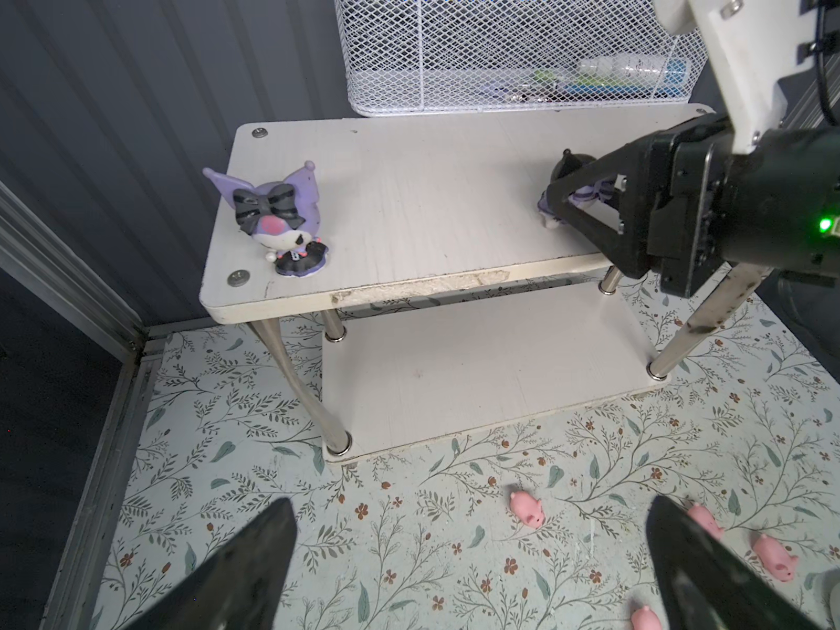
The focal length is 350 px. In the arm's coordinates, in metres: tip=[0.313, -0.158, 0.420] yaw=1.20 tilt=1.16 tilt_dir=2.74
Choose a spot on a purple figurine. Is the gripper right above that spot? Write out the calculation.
Purple figurine: at (275, 206)
Where the gripper would land: (447, 605)
Error right in the picture ≈ -0.094 m
Error up in the picture ≈ 0.131 m
Picture right, in the arm's axes = (cos(yaw), sin(yaw)) = (cos(1.20), sin(1.20)) = (0.362, 0.932)
Picture up, in the arm's axes = (-sin(yaw), cos(yaw)) = (-0.932, 0.362)
Move = error right · picture right + error up · picture up = -0.094 · (0.362, 0.932) + 0.131 · (-0.932, 0.362) = (-0.156, -0.040) m
Goal = tip + move = (0.313, -0.158) + (-0.156, -0.040) = (0.157, -0.198) m
Distance to move = √((-0.156)² + (-0.040)²) = 0.161 m
Lined up (within 0.02 m)? 0.161 ≥ 0.02, so no
